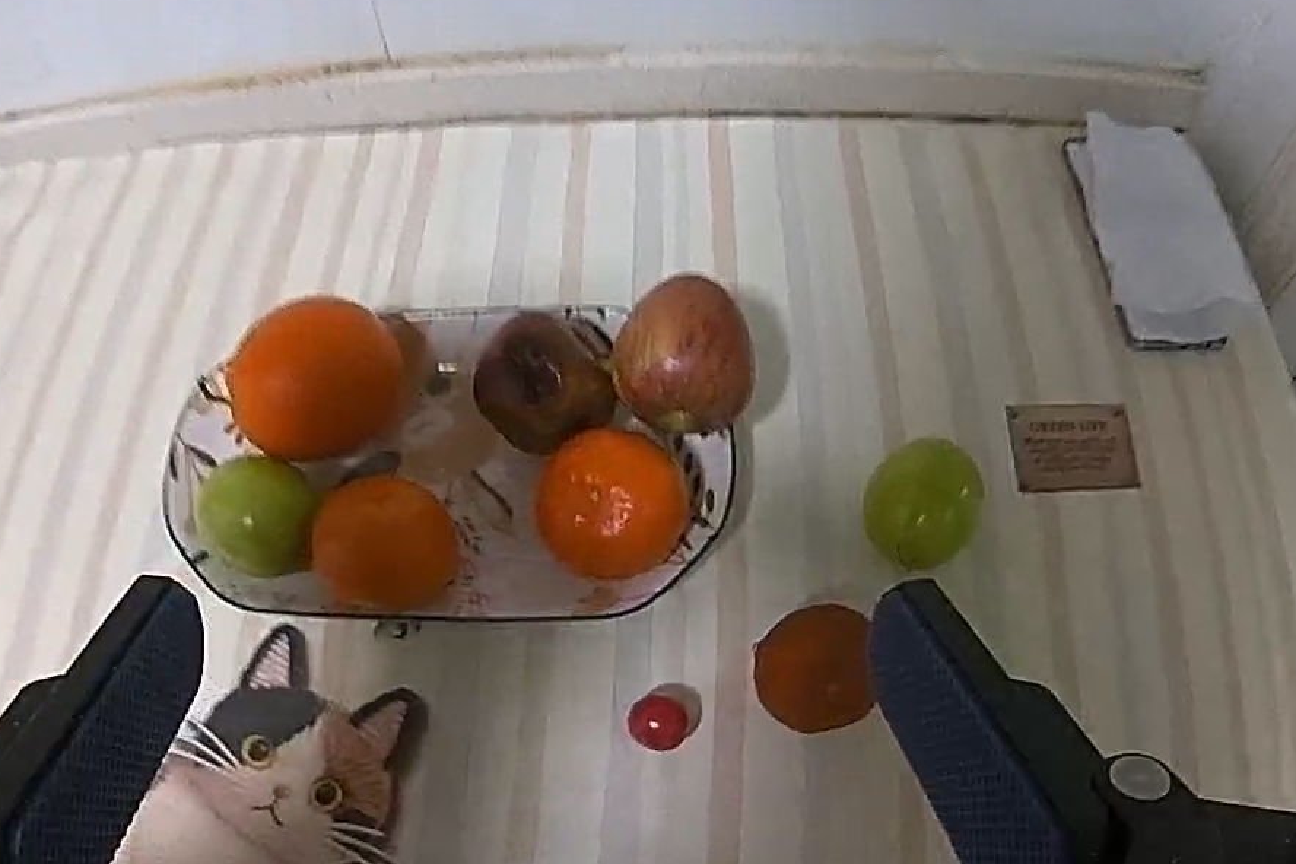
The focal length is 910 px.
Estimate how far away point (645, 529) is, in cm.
35.2
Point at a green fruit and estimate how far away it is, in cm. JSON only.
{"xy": [924, 498], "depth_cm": 34.8}
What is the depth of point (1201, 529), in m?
0.356
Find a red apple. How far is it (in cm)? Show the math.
Location: (679, 351)
Edges: (672, 275), (690, 432)
Span in the image = √((690 - 672)² + (432 - 275)²) = 158 px
True span ≈ 6.5 cm
Distance = focal length × true span / span in the image = 910 × 6.5 / 158 = 37.4 cm
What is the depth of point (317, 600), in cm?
38.3
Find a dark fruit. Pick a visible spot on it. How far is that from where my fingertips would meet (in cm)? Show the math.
Where the fingertips would meet: at (541, 590), depth ≈ 12.9 cm
Dark fruit: at (539, 387), depth ≈ 37.8 cm
Forward = object depth - fingertip depth = 37.8 - 12.9 = 24.9 cm
Right of the fingertips ≈ 0.1 cm
Down from the fingertips ≈ -1.7 cm
Distance = √(forward² + right² + down²) = √(24.9² + 0.1² + (-1.7)²) = 25.0 cm
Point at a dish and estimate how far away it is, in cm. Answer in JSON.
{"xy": [710, 514], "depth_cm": 37.9}
